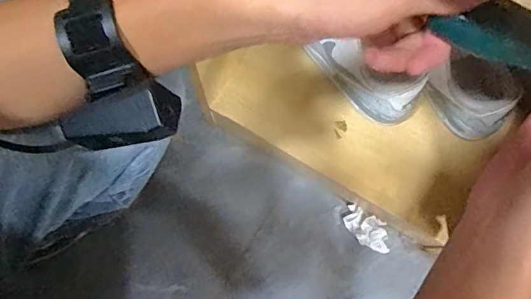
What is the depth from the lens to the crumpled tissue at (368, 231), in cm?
72.6
